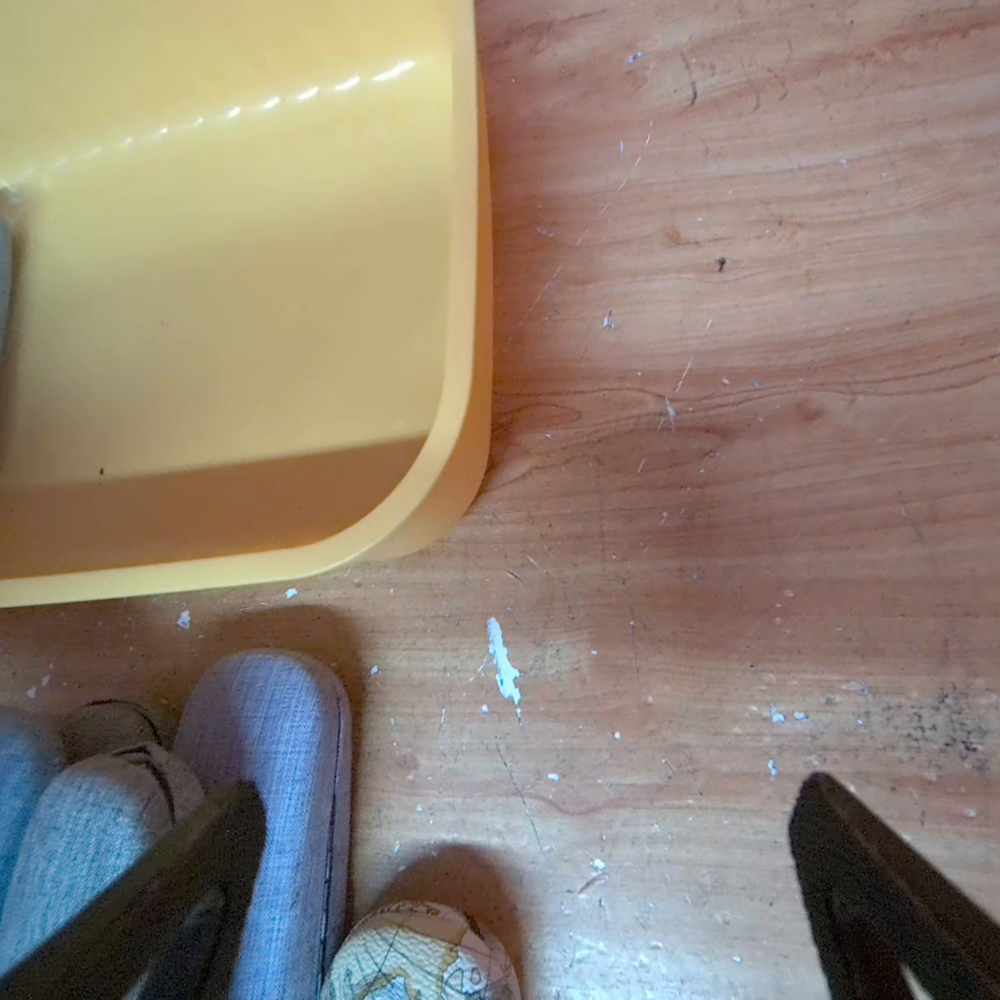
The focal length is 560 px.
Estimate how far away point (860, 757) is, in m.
0.170
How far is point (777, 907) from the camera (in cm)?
16.7
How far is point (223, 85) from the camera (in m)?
0.275
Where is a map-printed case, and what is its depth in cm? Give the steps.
Position in the image: (423, 952)
Edges: (339, 950), (505, 950)
Size in the image = 505 - 339 = 166 px
True size ≈ 4.9 cm
Depth = focal length × true size / size in the image = 560 × 4.9 / 166 = 16.5 cm
